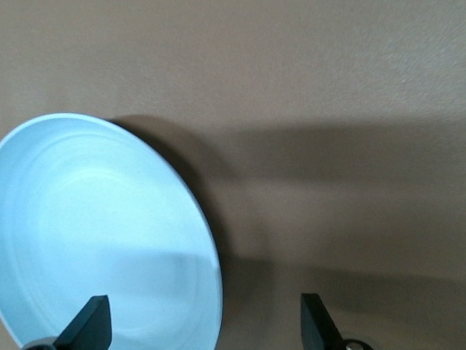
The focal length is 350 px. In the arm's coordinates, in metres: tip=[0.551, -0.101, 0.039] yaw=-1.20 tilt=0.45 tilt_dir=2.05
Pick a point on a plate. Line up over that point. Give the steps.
Plate: at (84, 215)
Spot straight below the gripper: (242, 266)
Offset right in the image ≈ -0.117 m
Offset up in the image ≈ 0.021 m
Image right, in the arm's axes = (cos(yaw), sin(yaw)) = (cos(-1.20), sin(-1.20)) = (0.362, -0.932)
Image up, in the arm's axes = (-sin(yaw), cos(yaw)) = (0.932, 0.362)
Move = offset right × image right + offset up × image up = -0.117 × (0.362, -0.932) + 0.021 × (0.932, 0.362) = (-0.023, 0.117) m
Target = tip + move = (0.551, -0.101) + (-0.023, 0.117) = (0.528, 0.016) m
Distance to move = √((-0.023)² + 0.117²) = 0.119 m
Lined up before moving (within 0.02 m)? 0.119 ≥ 0.02, so no
